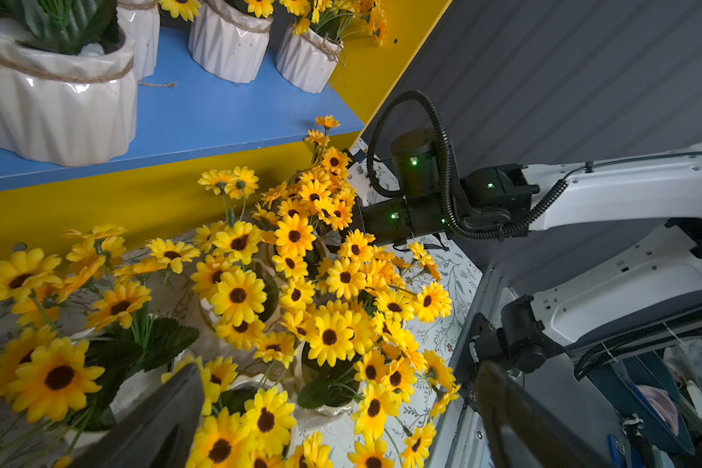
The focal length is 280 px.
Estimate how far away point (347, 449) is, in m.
0.326
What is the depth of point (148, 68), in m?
0.292
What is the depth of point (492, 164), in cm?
69.9
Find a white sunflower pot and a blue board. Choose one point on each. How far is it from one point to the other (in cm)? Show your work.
White sunflower pot: pixel (228, 37), depth: about 33.3 cm
Blue board: pixel (209, 117), depth: about 31.3 cm
Gap in the image plane: about 9.7 cm
Depth gap = 33.3 - 31.3 = 2.0 cm
Distance = sqrt(gap in the image plane^2 + depth gap^2) = sqrt(9.7^2 + 2.0^2) = 9.9 cm
